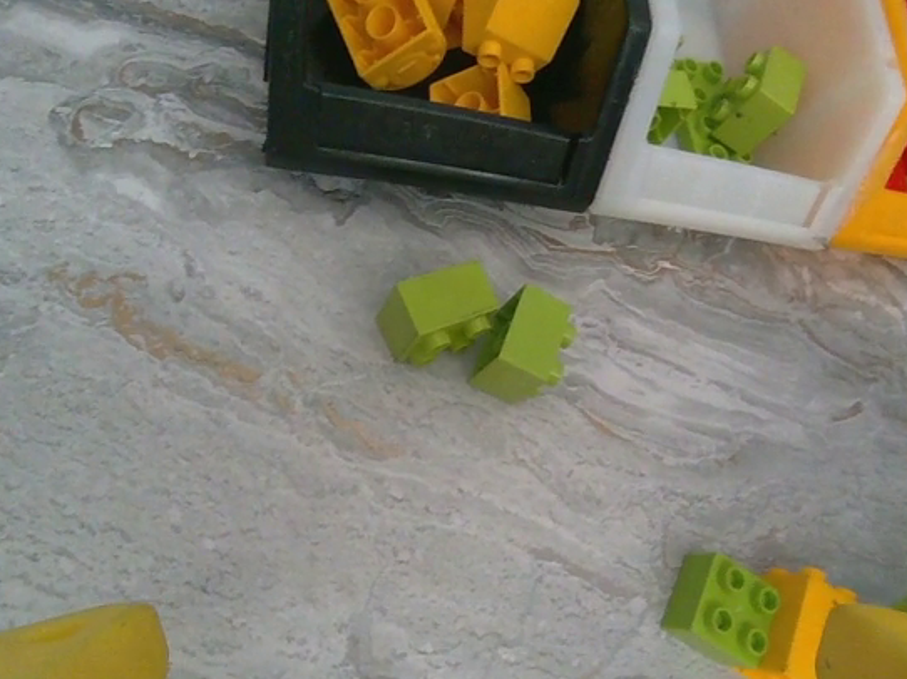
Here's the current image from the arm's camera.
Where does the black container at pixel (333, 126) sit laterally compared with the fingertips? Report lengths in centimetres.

left: 5.1 cm

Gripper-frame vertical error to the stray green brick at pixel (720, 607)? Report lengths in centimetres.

down: 9.7 cm

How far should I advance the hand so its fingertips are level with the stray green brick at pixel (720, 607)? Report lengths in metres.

0.110 m

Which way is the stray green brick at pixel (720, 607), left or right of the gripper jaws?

right

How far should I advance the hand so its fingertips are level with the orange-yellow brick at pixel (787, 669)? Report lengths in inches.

3.8 in

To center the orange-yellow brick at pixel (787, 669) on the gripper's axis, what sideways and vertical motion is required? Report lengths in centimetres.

right: 10.5 cm; down: 11.4 cm

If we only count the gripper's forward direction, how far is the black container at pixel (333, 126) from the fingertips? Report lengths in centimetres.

15.9 cm

